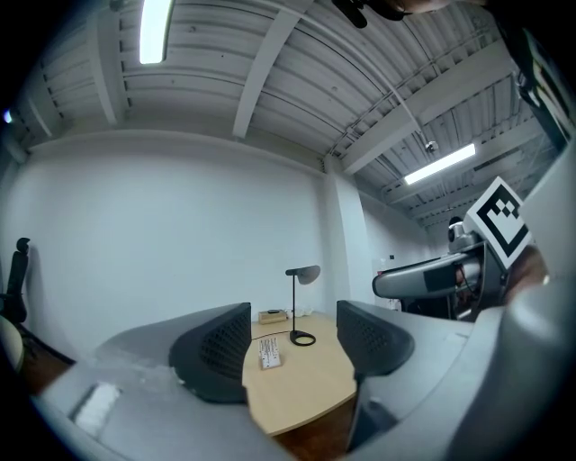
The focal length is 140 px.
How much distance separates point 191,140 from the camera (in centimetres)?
119.8

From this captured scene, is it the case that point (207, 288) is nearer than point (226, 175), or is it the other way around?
point (207, 288)

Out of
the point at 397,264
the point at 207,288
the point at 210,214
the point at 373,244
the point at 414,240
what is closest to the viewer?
the point at 207,288

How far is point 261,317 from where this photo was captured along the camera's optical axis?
102.5cm

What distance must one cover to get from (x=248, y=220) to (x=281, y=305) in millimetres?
890

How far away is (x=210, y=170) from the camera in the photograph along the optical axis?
1.238m

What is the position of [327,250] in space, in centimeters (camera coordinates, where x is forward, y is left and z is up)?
(163.9, -43.6, -20.4)

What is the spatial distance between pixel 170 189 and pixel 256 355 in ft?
4.916

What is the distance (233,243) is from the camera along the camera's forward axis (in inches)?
46.57

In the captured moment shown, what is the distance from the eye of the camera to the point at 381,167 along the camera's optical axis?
2063 millimetres

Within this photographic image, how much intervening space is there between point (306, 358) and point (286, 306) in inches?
29.16

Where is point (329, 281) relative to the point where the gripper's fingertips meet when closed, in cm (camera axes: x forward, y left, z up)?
(143.2, -44.5, -50.8)

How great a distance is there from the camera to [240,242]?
1214mm

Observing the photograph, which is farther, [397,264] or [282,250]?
[397,264]

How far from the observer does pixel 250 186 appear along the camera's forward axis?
140.1cm

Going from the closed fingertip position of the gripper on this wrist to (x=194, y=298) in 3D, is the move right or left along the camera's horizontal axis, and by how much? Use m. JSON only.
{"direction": "left", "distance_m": 0.798}

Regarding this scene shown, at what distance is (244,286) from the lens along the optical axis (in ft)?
3.691

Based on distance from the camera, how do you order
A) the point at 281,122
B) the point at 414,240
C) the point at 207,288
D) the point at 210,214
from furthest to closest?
the point at 414,240 → the point at 281,122 → the point at 210,214 → the point at 207,288

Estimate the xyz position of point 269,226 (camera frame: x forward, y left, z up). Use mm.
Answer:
(1384, 226, 79)

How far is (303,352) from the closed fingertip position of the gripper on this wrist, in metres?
0.734

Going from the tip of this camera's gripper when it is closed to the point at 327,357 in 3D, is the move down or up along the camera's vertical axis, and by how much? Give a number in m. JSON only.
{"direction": "down", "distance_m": 0.541}

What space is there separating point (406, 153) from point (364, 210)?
1.228 m

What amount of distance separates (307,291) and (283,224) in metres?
0.759

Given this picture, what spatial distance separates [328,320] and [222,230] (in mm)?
1226

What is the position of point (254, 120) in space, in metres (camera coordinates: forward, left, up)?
(1.400, 0.473, 1.446)

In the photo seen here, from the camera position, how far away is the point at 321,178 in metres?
1.940
